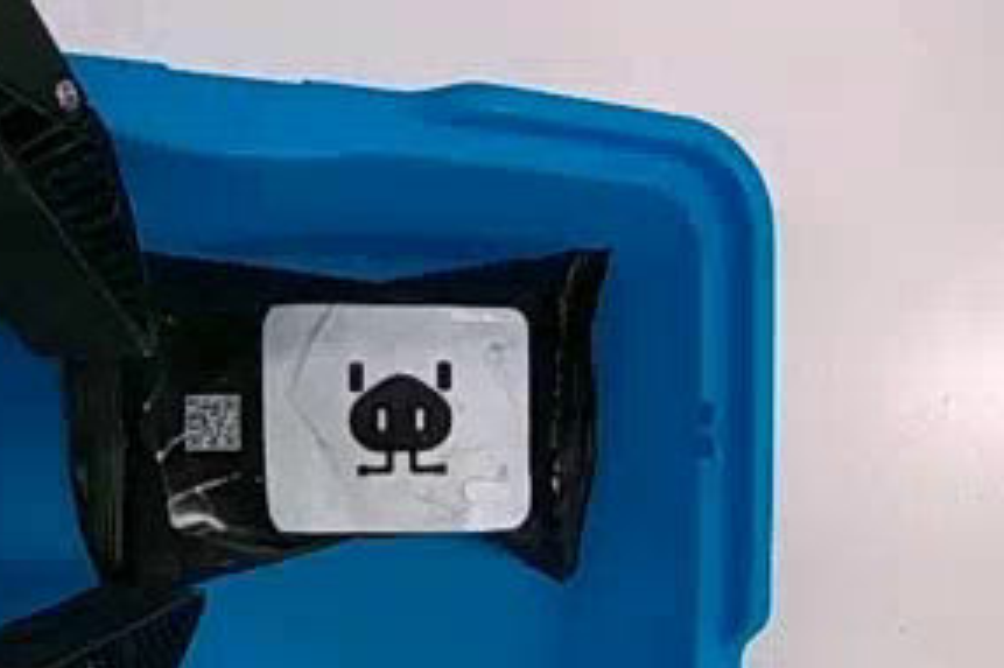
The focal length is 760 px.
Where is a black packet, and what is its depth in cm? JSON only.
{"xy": [169, 445], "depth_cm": 18.7}
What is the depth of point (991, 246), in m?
0.293
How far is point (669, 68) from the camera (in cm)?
25.1
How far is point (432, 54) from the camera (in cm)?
23.0
